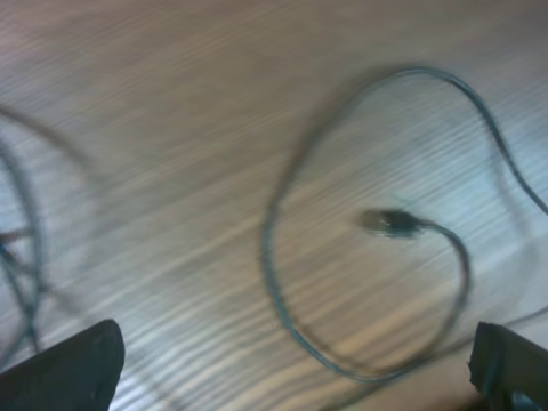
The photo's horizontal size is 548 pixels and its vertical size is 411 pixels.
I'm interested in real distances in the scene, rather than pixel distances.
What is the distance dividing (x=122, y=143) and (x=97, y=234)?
0.050 meters

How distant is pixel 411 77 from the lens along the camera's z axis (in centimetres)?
19.6

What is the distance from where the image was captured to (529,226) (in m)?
0.238

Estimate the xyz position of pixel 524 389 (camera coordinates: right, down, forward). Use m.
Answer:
(0.052, 0.038, 0.072)

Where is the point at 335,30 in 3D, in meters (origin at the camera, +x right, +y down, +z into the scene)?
(0.031, -0.088, 0.184)

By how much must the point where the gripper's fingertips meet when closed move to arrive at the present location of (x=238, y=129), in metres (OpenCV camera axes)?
(-0.026, -0.074, 0.098)

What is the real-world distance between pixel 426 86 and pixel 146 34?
0.478ft

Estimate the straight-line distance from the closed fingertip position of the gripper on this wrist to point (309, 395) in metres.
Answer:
0.184

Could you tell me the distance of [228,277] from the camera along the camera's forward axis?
0.216 meters

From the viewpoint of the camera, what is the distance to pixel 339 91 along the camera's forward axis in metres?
0.193

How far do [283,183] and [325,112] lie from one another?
0.145ft

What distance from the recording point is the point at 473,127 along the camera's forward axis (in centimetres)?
21.0

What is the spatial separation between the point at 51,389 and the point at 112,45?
15.1 cm

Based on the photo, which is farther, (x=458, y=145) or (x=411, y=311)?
(x=411, y=311)

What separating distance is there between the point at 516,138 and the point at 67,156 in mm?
252

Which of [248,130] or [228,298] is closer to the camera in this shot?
[248,130]

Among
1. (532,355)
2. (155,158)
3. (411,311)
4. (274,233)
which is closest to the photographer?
(532,355)

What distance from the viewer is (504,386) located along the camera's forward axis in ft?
0.261

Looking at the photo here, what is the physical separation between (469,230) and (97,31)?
0.235 meters

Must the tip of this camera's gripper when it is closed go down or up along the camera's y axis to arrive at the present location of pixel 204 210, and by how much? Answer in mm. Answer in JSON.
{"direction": "up", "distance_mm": 32}

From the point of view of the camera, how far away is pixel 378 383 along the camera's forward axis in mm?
258

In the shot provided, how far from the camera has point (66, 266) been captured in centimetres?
20.1

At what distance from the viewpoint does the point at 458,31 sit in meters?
0.192

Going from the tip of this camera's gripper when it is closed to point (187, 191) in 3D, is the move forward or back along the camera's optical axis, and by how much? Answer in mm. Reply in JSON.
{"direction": "forward", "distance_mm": 104}

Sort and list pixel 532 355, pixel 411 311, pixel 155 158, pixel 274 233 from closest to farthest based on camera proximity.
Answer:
pixel 532 355
pixel 155 158
pixel 274 233
pixel 411 311

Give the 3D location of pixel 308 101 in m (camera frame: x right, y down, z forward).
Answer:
(0.019, -0.055, 0.193)

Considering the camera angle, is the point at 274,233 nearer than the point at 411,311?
Yes
